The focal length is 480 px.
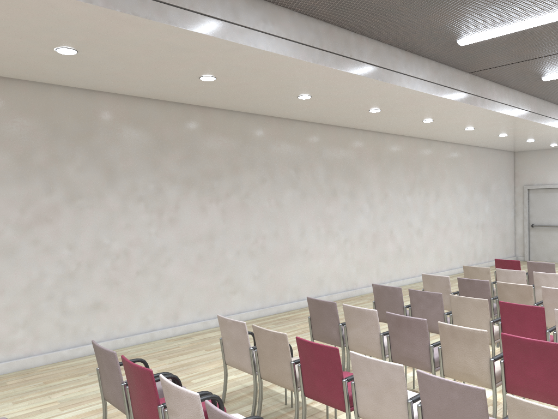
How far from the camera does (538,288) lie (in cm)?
719

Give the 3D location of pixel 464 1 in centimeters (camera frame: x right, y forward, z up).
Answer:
(191, 497, 214)

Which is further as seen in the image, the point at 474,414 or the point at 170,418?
the point at 170,418

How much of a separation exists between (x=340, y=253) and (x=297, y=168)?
2.07 m

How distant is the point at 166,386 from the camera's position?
2.98 m

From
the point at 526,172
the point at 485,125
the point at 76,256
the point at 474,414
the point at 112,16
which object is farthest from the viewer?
the point at 526,172

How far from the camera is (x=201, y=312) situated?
7603mm

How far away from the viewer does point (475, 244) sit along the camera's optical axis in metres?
13.8

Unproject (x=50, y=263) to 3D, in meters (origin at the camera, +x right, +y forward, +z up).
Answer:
(-2.88, 6.10, -0.67)

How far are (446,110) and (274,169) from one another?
3.12 m

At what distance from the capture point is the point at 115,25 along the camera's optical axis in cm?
413

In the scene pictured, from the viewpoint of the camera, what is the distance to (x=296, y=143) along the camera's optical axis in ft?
29.5

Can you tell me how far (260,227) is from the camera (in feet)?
27.6

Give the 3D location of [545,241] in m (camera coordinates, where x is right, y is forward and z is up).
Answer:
(8.29, 15.04, -1.00)

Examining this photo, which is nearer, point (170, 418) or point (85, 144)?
point (170, 418)

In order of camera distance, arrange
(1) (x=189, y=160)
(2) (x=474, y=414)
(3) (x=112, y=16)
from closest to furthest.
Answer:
(2) (x=474, y=414) → (3) (x=112, y=16) → (1) (x=189, y=160)

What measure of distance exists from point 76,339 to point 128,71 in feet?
11.5

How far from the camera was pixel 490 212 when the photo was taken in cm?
1444

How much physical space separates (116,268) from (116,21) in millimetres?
3676

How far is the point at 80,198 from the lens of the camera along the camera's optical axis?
6.35 meters

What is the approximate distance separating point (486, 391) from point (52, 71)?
231 inches

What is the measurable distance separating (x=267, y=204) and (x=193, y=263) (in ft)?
5.83
